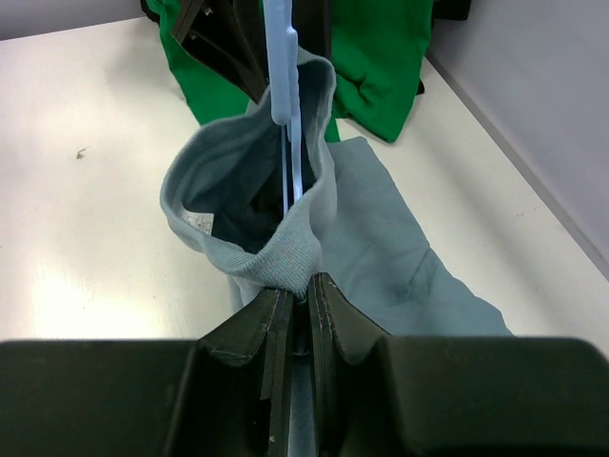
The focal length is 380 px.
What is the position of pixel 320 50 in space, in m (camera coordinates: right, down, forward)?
(0.015, -0.142, 0.302)

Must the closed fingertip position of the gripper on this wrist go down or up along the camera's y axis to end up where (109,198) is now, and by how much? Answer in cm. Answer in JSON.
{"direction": "up", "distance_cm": 5.6}

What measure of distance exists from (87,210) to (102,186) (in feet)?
0.127

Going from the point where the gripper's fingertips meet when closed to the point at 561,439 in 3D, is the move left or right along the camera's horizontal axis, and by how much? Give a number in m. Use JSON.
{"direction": "right", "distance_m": 0.020}

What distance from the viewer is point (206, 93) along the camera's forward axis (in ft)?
1.782

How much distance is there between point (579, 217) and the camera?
0.489 m

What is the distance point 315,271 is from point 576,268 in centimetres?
46.6

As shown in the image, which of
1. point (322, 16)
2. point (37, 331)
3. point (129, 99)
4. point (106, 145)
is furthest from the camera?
point (129, 99)

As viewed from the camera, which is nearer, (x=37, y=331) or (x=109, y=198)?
(x=37, y=331)

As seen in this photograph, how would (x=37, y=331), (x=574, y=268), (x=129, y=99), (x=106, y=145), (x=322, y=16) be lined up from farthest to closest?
(x=129, y=99) > (x=106, y=145) > (x=574, y=268) > (x=37, y=331) > (x=322, y=16)

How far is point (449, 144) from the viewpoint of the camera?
1.776 feet

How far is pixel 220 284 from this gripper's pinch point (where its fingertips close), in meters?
0.287

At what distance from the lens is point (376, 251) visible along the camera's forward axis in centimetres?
41.4

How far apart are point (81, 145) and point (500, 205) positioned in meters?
0.568

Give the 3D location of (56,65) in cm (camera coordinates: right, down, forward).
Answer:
(-38.2, -25.3, 57.9)

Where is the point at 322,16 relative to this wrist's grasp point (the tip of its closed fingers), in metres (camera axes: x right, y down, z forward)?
(0.016, -0.181, 0.135)

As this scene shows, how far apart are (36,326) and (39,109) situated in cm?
32.6

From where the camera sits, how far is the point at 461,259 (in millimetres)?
450

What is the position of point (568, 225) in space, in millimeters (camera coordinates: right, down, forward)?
(352, -2, 489)

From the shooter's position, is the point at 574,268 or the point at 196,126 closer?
the point at 574,268

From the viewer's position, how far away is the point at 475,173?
1.699ft

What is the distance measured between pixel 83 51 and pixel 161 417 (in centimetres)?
72.5

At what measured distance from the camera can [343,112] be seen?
54.7 cm

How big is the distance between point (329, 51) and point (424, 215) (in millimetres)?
255

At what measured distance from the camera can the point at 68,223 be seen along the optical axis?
44.5cm

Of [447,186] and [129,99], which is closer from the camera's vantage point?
[447,186]

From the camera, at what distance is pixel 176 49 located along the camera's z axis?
0.531 meters
